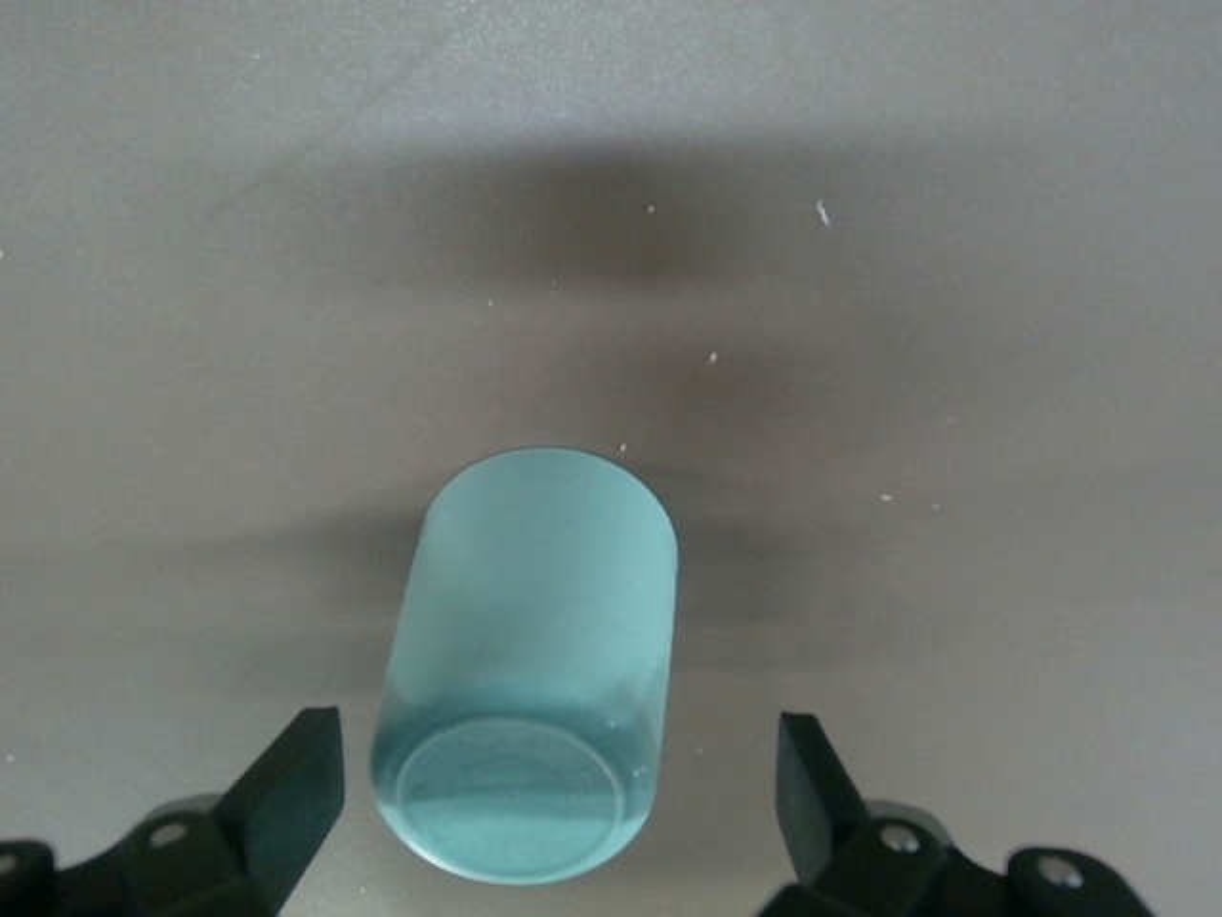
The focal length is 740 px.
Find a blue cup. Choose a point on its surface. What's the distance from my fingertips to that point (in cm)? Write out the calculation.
Where the fingertips would meet: at (567, 730), depth: about 16.4 cm
Blue cup: at (524, 702), depth: about 13.1 cm
Ahead = object depth - fingertip depth = 13.1 - 16.4 = -3.3 cm
Right of the fingertips: about -0.5 cm
Down from the fingertips: about -1.7 cm
Distance = sqrt(ahead^2 + right^2 + down^2) = sqrt((-3.3)^2 + (-0.5)^2 + (-1.7)^2) = 3.7 cm
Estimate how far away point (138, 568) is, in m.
0.22
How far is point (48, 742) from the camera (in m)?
0.25
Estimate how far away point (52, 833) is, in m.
0.27
